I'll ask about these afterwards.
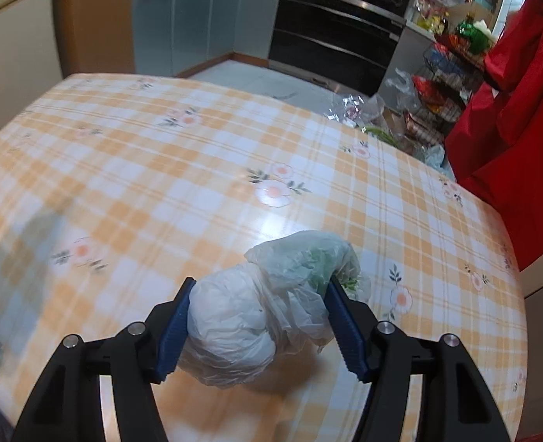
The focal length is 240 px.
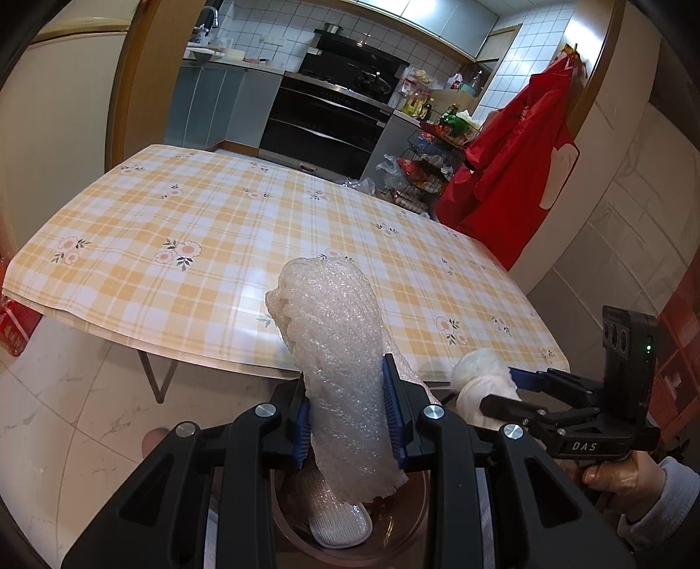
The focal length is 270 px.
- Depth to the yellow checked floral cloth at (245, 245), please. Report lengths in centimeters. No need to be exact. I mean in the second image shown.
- 38 centimeters.
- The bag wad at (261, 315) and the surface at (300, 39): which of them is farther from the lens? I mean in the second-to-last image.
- My answer is the surface at (300, 39).
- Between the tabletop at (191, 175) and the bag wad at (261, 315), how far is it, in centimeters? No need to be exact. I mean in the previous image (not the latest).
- Straight line: 20 centimeters.
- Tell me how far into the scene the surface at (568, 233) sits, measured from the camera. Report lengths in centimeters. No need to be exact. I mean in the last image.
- Roughly 88 centimeters.
